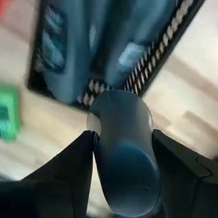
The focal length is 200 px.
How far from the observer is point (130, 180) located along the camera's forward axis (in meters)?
0.082

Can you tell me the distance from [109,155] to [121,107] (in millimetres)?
30

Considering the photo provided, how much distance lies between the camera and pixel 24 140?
340mm

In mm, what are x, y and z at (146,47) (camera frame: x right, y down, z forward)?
(33, -55, 178)

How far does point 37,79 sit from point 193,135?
0.222 meters

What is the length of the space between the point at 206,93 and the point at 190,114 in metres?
0.034

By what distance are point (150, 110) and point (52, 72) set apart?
14.6 centimetres

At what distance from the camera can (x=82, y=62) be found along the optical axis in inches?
6.34

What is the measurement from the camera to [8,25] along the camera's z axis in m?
0.219

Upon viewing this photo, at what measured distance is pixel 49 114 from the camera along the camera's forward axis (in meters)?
0.293

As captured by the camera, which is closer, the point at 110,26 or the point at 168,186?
the point at 168,186

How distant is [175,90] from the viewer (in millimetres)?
242

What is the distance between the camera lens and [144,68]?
0.193 m

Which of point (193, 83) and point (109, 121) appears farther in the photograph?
point (193, 83)

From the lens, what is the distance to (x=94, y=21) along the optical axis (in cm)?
16.4

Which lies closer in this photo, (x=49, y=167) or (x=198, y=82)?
(x=49, y=167)

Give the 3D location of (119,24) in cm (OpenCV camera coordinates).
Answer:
(0.9, -7.0, 16.4)

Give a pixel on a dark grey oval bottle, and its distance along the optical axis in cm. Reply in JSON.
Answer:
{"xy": [122, 138], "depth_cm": 8.3}
